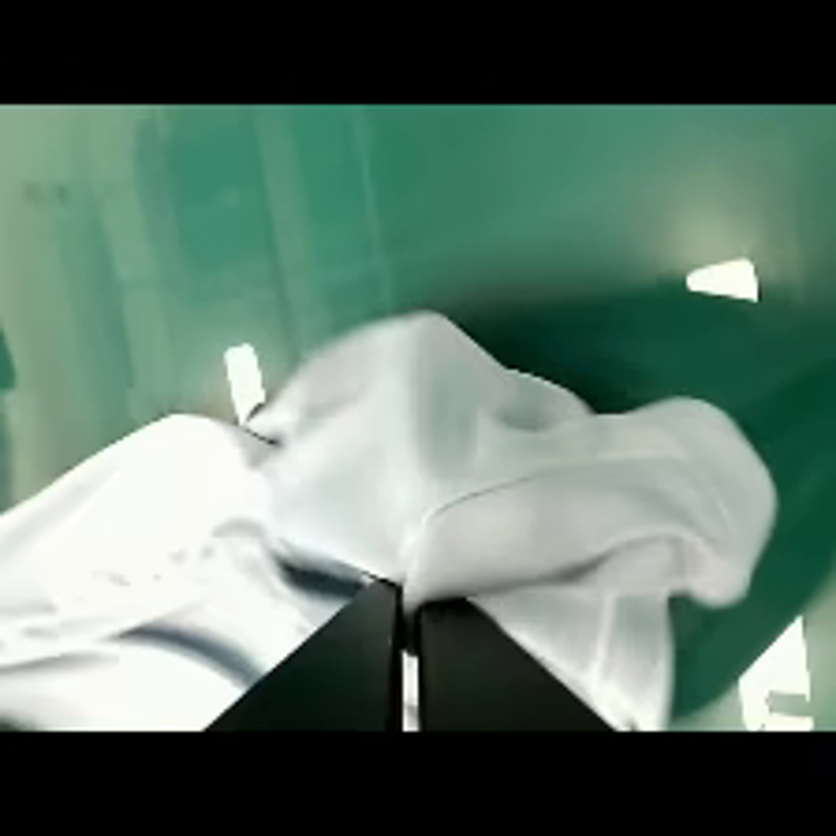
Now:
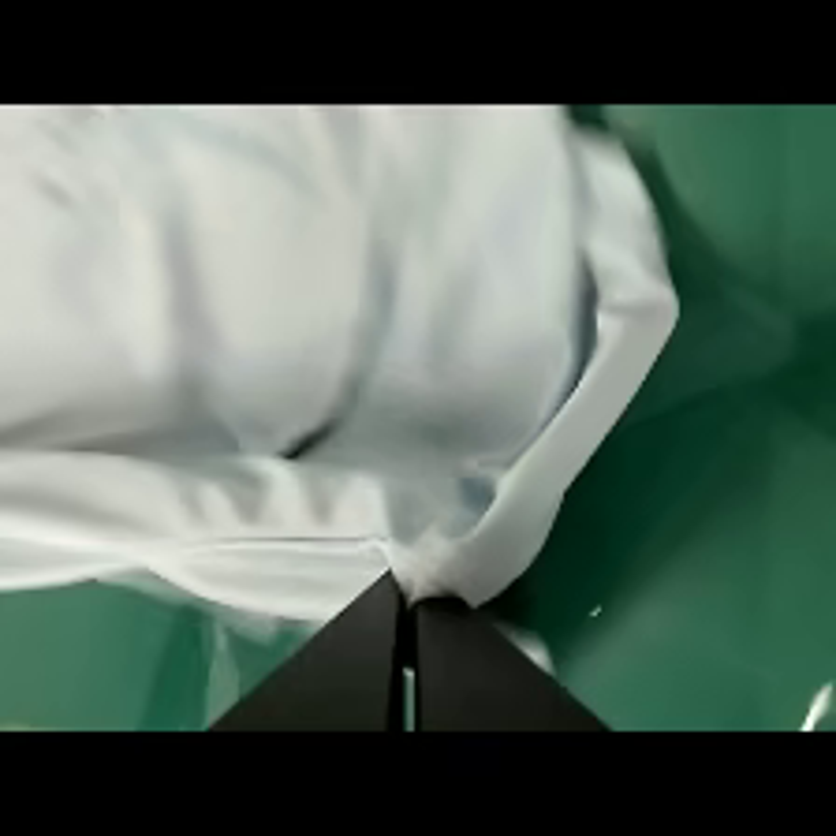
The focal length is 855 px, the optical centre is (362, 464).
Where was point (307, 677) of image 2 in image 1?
on the gripper
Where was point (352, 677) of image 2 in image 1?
on the gripper
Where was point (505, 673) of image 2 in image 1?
on the gripper
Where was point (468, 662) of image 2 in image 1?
on the gripper
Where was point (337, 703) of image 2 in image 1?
on the gripper
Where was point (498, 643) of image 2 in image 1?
on the gripper
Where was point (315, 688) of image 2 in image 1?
on the gripper
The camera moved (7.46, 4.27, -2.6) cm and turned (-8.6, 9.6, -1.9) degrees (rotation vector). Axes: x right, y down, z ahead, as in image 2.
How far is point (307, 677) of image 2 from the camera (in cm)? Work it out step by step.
Match in image 1: it moves with the camera, so can't triangulate
Estimated depth ≈ 11.8 cm
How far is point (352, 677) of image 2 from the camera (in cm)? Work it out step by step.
Match in image 1: it moves with the camera, so can't triangulate
Estimated depth ≈ 11.8 cm
